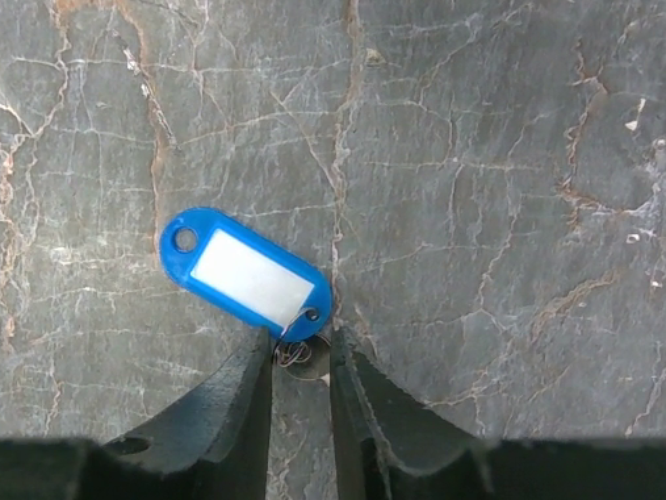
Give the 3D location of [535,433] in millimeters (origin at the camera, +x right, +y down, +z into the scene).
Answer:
(60, 55, 169)

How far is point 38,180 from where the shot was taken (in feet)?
0.47

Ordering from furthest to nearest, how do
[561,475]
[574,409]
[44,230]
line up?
[574,409], [44,230], [561,475]

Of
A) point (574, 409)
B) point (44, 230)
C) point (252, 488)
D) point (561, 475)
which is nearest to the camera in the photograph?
point (561, 475)

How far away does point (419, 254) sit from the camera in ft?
0.52

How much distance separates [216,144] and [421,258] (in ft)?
0.21

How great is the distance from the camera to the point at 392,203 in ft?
0.51

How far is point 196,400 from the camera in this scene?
9.2 centimetres

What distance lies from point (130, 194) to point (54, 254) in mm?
26

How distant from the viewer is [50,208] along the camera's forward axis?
5.65 inches

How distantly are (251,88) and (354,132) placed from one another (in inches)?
1.13

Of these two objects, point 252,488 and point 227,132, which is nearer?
point 252,488

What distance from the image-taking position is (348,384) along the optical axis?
0.331ft

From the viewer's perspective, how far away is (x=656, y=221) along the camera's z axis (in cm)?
16.5

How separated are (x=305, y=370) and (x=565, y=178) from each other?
89 mm

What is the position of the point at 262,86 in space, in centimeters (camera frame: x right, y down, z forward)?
(-1.8, -4.2, 14.7)

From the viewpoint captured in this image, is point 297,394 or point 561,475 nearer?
point 561,475

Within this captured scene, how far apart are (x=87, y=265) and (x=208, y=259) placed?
32 mm

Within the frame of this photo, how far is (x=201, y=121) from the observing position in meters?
0.15

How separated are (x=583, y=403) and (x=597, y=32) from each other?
104mm

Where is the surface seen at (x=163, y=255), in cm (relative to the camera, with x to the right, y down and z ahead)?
(-4.5, 0.2, 14.8)

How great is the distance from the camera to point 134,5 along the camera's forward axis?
0.14 m
